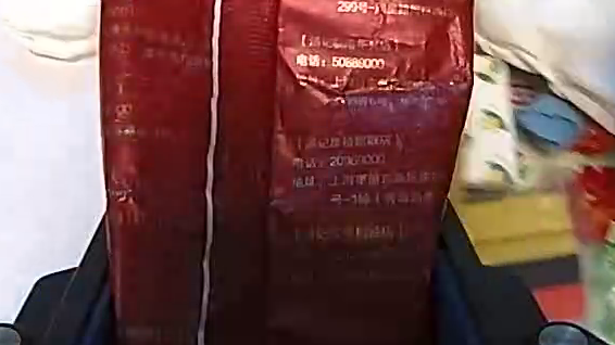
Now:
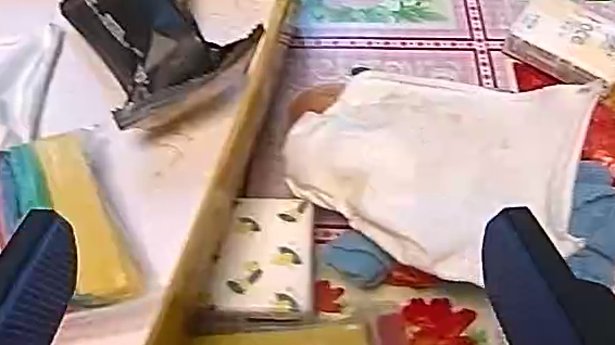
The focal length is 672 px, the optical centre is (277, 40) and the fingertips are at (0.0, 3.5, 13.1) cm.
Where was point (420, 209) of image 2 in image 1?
out of view
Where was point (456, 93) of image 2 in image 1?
out of view
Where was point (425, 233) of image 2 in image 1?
out of view
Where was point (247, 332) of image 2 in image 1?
[467, 203]
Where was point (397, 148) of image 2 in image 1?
[595, 13]
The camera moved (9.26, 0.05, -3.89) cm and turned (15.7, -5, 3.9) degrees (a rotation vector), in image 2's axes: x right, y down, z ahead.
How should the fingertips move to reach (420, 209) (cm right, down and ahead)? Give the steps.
Match in image 1: out of view, so can't triangulate
Depth by eye ≈ 22.7 cm
Right of the camera ≈ 5.0 cm
Down from the camera ≈ 5.9 cm
Offset = (right, down, depth) - fingertips = (5.0, 5.9, 22.7) - (0.0, 3.5, 13.1) = (5.0, 2.4, 9.6) cm
Would closing now pinch that exact spot? no
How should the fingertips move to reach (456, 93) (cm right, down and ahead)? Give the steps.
Match in image 1: out of view, so can't triangulate
Depth by eye ≈ 27.7 cm
Right of the camera ≈ 7.6 cm
Down from the camera ≈ 2.2 cm
Offset = (right, down, depth) - fingertips = (7.6, 2.2, 27.7) - (0.0, 3.5, 13.1) = (7.6, -1.3, 14.6) cm
Would closing now pinch that exact spot? no
